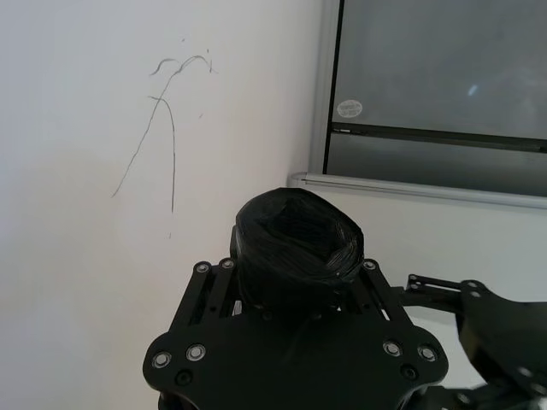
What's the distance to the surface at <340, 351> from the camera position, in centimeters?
11.2 centimeters.

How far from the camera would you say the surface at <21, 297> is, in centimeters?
19.2 centimeters.

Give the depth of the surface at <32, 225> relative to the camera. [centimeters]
18.7 centimeters.

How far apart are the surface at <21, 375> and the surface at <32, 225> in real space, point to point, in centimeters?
9.5 centimeters.

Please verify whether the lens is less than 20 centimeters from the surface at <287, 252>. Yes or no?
Yes.

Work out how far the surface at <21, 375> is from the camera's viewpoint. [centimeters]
20.2 centimeters.

